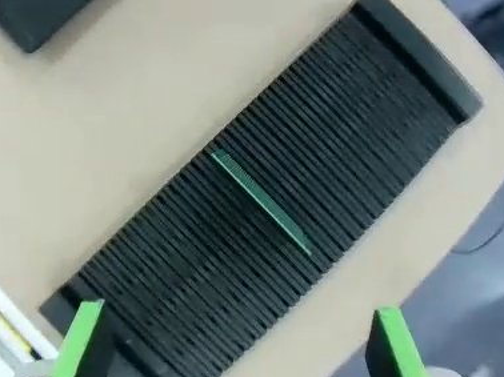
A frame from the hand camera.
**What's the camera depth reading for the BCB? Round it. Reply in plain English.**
Maybe 0.47 m.

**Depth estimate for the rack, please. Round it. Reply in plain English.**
Estimated at 0.48 m.

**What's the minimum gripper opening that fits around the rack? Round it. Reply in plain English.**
0.17 m, roughly.

